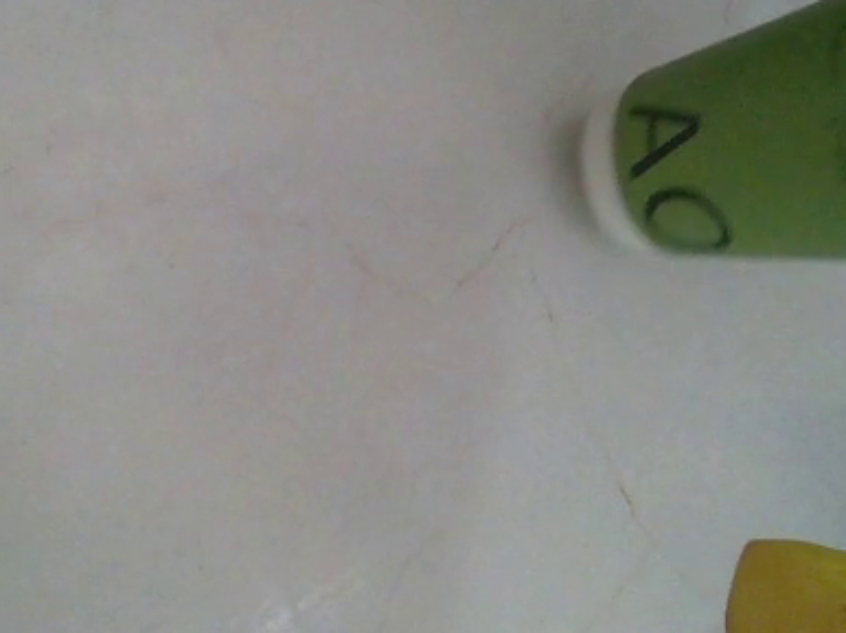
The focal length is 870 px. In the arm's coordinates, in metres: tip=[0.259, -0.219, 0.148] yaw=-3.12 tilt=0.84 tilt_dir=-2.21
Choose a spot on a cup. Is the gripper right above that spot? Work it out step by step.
Cup: pixel (752, 150)
Going straight down, the gripper lands at: (16, 504)
Offset right in the image ≈ 0.174 m
Offset up in the image ≈ 0.091 m
Image right, in the arm's axes = (cos(yaw), sin(yaw)) = (cos(-3.12), sin(-3.12)) = (-1.000, -0.022)
Image up, in the arm's axes = (-sin(yaw), cos(yaw)) = (0.022, -1.000)
Move = offset right × image right + offset up × image up = 0.174 × (-1.000, -0.022) + 0.091 × (0.022, -1.000) = (-0.172, -0.095) m
Goal = tip + move = (0.259, -0.219) + (-0.172, -0.095) = (0.087, -0.314) m
Length of the move = √((-0.172)² + (-0.095)²) = 0.196 m
Lined up (within 0.02 m)? 0.196 ≥ 0.02, so no
